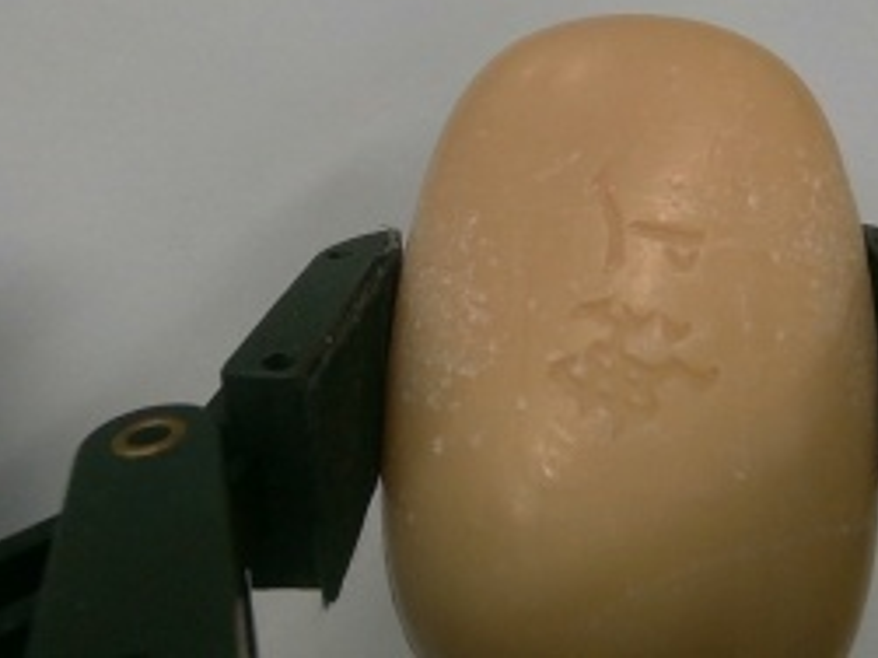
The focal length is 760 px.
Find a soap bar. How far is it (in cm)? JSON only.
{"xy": [631, 467], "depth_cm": 7.0}
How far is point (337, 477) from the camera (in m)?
0.073
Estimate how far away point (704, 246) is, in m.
0.078
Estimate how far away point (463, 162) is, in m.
0.089
